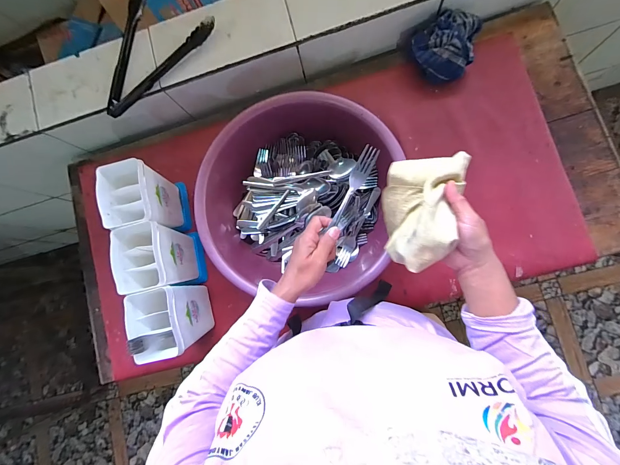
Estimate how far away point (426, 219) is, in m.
0.354
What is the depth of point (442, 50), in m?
0.582
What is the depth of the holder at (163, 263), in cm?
61.0
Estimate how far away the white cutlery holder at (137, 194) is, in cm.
62.9
